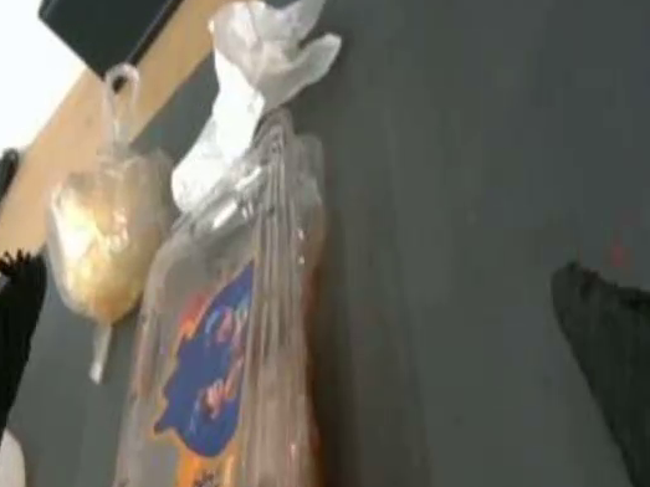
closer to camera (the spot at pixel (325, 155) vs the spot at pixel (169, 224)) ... spot at pixel (325, 155)
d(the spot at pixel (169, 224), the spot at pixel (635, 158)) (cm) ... 24.6
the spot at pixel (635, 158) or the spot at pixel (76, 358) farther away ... spot at pixel (76, 358)
